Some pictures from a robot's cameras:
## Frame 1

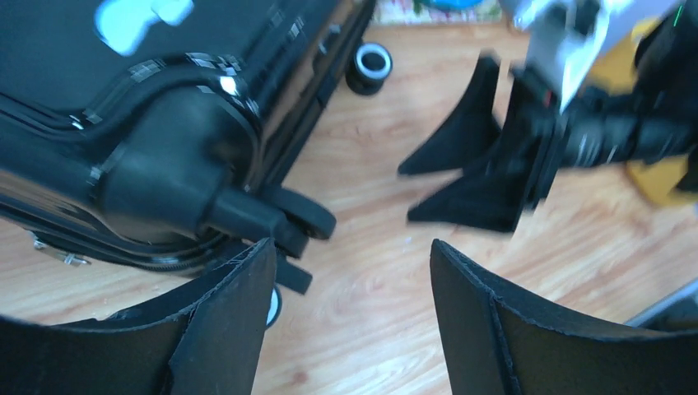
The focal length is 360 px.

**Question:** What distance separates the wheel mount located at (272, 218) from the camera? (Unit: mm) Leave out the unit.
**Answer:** 168

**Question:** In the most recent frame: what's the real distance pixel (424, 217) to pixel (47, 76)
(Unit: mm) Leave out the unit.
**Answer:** 231

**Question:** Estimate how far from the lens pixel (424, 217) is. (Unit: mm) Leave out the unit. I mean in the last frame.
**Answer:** 271

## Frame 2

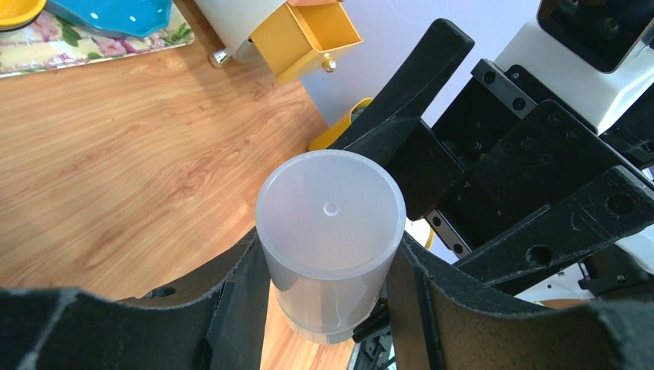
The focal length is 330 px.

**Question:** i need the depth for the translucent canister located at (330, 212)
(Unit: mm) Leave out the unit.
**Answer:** 103

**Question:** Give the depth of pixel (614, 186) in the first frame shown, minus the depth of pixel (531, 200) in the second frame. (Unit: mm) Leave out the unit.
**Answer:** 450

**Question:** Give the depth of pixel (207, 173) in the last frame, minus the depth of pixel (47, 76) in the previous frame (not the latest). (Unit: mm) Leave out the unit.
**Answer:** 288

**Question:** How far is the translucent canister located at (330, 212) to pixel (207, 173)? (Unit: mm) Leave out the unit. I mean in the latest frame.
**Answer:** 380

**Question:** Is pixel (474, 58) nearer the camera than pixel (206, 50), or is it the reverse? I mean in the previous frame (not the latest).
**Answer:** pixel (206, 50)

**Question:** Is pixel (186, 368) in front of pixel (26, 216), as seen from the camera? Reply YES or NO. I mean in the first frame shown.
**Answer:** YES

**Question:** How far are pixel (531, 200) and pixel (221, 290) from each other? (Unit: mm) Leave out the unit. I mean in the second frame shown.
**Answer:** 138

